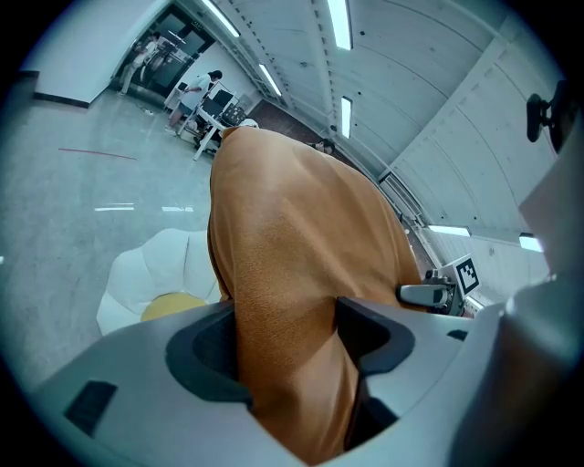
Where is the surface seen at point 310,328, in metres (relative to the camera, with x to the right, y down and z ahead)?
(0.011, 0.056, 0.071)

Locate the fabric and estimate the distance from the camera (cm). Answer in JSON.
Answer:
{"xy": [287, 301], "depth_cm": 7.0}

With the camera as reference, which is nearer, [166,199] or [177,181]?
[166,199]

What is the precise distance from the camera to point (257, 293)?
0.215ft

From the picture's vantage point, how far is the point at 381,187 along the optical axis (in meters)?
3.354

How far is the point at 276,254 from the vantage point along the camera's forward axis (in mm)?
76

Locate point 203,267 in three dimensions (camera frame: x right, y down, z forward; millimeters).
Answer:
(-391, 152, 546)

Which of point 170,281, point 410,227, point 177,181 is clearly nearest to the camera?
point 170,281

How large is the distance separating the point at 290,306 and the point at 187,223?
55.27 inches

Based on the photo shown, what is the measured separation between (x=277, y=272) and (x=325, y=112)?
14.015 ft

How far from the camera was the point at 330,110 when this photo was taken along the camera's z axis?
8.679ft

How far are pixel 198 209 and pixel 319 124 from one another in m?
4.574

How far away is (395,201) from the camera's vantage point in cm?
321.5

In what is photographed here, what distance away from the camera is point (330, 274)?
0.088 m

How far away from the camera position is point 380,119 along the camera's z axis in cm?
185.1

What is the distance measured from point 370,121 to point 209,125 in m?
3.315

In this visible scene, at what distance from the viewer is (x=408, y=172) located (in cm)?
234.7

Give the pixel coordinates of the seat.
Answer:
(151, 275)

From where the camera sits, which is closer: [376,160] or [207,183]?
[207,183]
